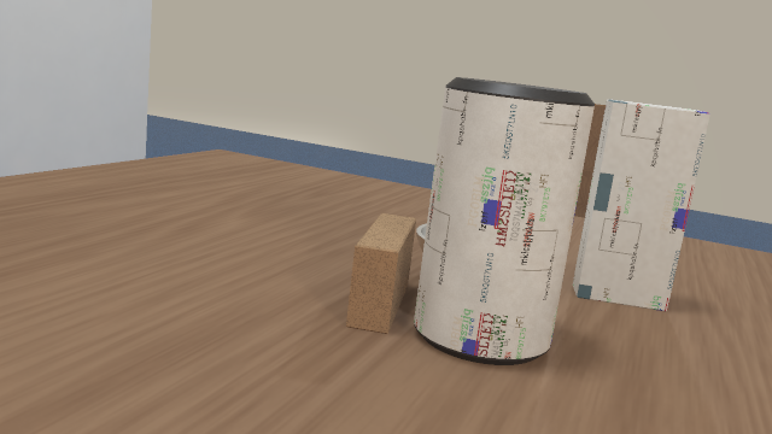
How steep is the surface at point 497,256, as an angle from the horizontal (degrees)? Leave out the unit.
90

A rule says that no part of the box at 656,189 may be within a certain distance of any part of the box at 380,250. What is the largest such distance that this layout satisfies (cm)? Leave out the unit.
10.4

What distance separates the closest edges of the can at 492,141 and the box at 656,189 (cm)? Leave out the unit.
7.4

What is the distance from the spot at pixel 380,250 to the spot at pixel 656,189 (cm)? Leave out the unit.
17.9

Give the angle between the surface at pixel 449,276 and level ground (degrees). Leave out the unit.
90

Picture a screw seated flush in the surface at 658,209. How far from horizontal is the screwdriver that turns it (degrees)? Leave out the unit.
0

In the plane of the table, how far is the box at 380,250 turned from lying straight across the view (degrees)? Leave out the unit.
81

